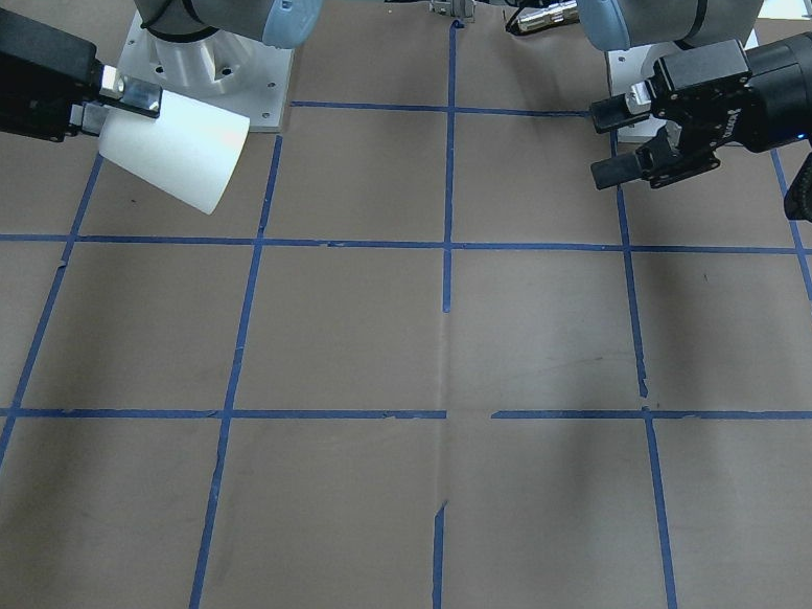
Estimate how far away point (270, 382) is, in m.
0.864
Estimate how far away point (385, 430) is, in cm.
83.8
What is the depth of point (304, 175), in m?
1.019
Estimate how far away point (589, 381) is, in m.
0.881
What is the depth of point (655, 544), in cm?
79.2
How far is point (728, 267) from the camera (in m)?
0.975
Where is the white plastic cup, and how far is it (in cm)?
(191, 150), 51.1 cm
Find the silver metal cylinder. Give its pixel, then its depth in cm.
(557, 14), 117.6 cm
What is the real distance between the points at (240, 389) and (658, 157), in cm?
56.1
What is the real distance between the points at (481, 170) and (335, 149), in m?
0.210
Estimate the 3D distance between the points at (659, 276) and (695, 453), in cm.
24.1
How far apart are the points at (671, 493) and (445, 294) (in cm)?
36.5
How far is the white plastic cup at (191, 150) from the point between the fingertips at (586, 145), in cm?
28.2
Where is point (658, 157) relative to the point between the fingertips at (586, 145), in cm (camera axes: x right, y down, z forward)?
5.9, 0.3, 2.7
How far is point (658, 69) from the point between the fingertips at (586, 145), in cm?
8.8
